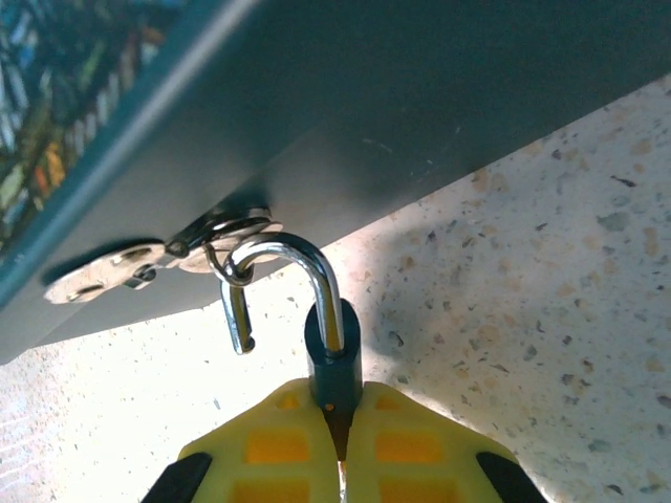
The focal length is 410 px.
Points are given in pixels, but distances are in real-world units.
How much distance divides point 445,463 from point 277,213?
49 mm

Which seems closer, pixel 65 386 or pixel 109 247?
pixel 109 247

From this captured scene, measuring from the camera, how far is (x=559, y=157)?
7.8cm

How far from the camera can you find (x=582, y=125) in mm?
75

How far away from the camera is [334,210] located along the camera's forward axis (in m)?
0.083

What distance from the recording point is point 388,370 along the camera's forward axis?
0.106 metres

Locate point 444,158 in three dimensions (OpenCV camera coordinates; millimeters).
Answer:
(19, -18, 74)

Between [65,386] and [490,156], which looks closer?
[490,156]

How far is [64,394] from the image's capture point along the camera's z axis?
0.812ft

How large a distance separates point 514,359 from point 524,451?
0.065 feet

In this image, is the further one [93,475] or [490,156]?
[93,475]

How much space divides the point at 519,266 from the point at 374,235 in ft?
0.116

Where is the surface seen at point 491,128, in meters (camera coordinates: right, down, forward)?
(0.025, -0.021, 0.067)

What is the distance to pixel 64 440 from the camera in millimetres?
255

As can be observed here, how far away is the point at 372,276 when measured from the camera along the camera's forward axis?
0.106 m

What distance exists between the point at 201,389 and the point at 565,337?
129 mm

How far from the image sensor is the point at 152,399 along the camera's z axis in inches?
7.16

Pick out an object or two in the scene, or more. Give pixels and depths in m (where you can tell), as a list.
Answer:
- tiny padlock (334, 352): 0.076 m
- night-sky box (345, 94)
